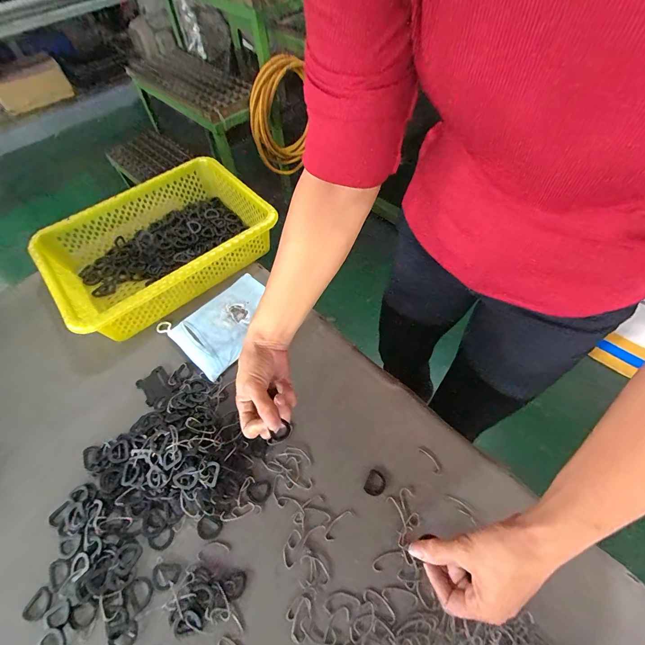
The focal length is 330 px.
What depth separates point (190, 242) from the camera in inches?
24.90

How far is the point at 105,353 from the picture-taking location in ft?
1.732

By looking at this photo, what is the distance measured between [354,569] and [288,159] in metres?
1.522

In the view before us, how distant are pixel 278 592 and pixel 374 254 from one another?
20.24 inches

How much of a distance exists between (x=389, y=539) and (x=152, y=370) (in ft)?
1.317

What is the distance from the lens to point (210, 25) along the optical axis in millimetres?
1877

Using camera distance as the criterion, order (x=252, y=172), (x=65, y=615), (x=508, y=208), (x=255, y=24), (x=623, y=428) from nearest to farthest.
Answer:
(x=623, y=428) → (x=508, y=208) → (x=65, y=615) → (x=255, y=24) → (x=252, y=172)

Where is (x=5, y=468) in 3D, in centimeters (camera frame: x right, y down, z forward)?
(-42.3, 19.4, 43.5)

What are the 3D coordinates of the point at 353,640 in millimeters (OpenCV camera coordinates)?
(32, 325, 333)

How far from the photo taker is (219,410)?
0.456 metres

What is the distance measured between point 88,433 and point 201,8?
2.422 metres

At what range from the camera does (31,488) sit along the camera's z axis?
41.9 cm

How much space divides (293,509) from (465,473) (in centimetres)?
21.4

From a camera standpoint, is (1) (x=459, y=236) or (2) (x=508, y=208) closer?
(2) (x=508, y=208)

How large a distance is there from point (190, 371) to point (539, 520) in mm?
453

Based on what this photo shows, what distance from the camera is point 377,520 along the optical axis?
1.258 ft

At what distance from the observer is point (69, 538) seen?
1.266 ft

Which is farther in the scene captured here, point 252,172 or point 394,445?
point 252,172

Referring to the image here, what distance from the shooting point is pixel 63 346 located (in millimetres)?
564

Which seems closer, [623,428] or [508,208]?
[623,428]

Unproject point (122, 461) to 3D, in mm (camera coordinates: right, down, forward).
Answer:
(-261, 182, 425)

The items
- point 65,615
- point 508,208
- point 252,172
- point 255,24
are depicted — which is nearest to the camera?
point 508,208

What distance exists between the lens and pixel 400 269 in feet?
1.765
